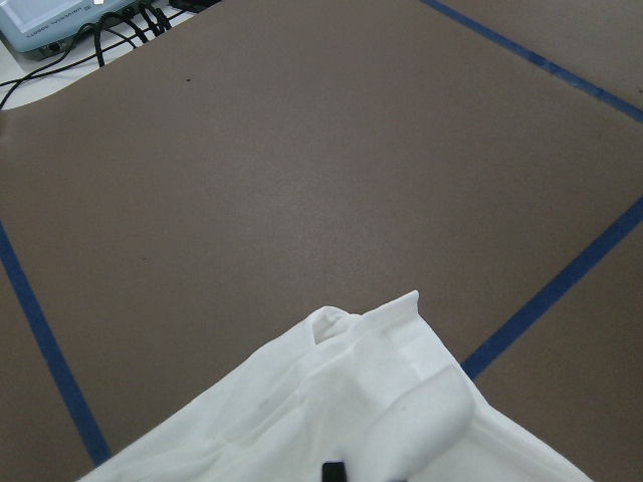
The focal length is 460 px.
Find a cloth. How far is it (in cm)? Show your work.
Position in the image: (363, 391)
Opposite edges: (335, 308), (335, 460)
Apparent span = 460 − 308 = 152 px
True span ≈ 8.2 cm
Distance from the camera = focal length × true span ÷ apparent span = 460 × 8.2 ÷ 152 = 24.8 cm
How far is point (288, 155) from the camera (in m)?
0.34
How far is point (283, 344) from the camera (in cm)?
25.6
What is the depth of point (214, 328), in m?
0.28
